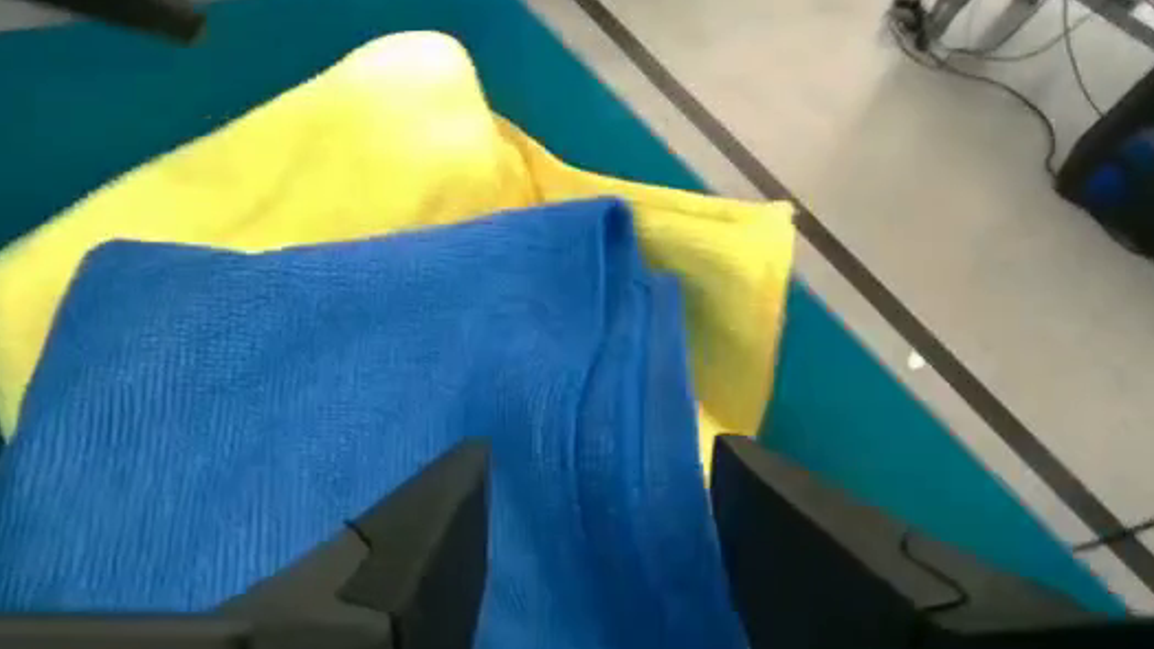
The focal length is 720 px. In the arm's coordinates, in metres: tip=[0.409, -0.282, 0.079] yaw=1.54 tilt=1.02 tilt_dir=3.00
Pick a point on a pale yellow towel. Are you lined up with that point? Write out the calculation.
Pale yellow towel: at (333, 144)
Going straight down, the gripper lands at: (554, 545)
Gap right in the picture: about -0.058 m
Gap up in the picture: about 0.102 m
Picture right, in the arm's axes = (cos(yaw), sin(yaw)) = (cos(1.54), sin(1.54)) = (0.031, 1.000)
Picture up, in the arm's axes = (-sin(yaw), cos(yaw)) = (-1.000, 0.031)
Move = gap right * picture right + gap up * picture up = -0.058 * (0.031, 1.000) + 0.102 * (-1.000, 0.031) = (-0.104, -0.055) m
Target = tip + move = (0.409, -0.282) + (-0.104, -0.055) = (0.305, -0.337) m
Length of the move = sqrt((-0.104)^2 + (-0.055)^2) = 0.118 m
Lined up (within 0.02 m)? 0.118 >= 0.02, so no
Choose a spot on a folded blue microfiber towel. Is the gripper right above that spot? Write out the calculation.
Folded blue microfiber towel: at (311, 427)
Going straight down, the gripper lands at: (554, 545)
Gap right in the picture: about -0.049 m
Gap up in the picture: about 0.021 m
Picture right, in the arm's axes = (cos(yaw), sin(yaw)) = (cos(1.54), sin(1.54)) = (0.031, 1.000)
Picture up, in the arm's axes = (-sin(yaw), cos(yaw)) = (-1.000, 0.031)
Move = gap right * picture right + gap up * picture up = -0.049 * (0.031, 1.000) + 0.021 * (-1.000, 0.031) = (-0.023, -0.048) m
Target = tip + move = (0.409, -0.282) + (-0.023, -0.048) = (0.386, -0.330) m
Length of the move = sqrt((-0.023)^2 + (-0.048)^2) = 0.053 m
Lined up (within 0.02 m)? 0.053 >= 0.02, so no
